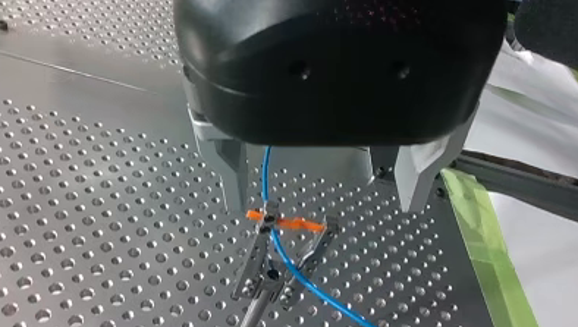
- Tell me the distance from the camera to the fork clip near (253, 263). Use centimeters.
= 19.8
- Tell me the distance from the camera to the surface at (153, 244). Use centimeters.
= 34.7
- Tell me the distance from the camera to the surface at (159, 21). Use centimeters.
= 58.7
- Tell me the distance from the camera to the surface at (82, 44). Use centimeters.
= 50.2
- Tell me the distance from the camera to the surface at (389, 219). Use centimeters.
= 44.7
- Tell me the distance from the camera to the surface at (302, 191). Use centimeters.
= 43.9
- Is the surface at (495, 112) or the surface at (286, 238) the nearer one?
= surface at (286, 238)
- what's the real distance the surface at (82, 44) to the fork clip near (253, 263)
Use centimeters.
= 41.0
